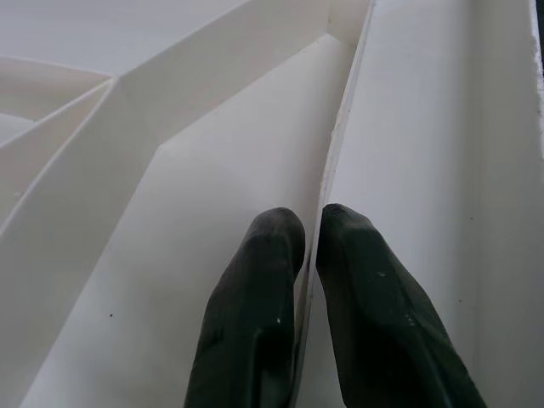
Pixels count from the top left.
- I'd like to know which is nearer the camera: pixel (350, 252) or pixel (224, 118). Reply in plain English.
- pixel (350, 252)
- Say which is more distant from the camera: pixel (456, 190) or pixel (257, 142). Reply in plain English.
- I think pixel (257, 142).
- Camera-to-pixel (48, 385) range, in inches? Reply in plain English.
- Maybe 4.1 inches.
- Give me the range from the camera to pixel (255, 131). Use inches. Reply in plain English.
- About 6.3 inches.
- Please tell me the depth of pixel (476, 315) as seen from the camera. Use inches. Reply in plain English.
- 4.2 inches.
- So how far is pixel (476, 315) from pixel (224, 118), in inches? Reply in plain English.
- I'd say 5.1 inches.
